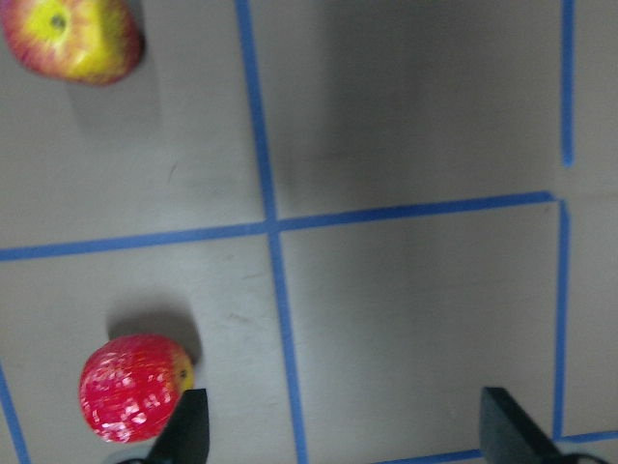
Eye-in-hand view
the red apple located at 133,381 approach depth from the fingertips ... 160 millimeters
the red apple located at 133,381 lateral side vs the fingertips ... left
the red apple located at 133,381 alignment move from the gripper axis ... 142 millimeters to the left, 67 millimeters down
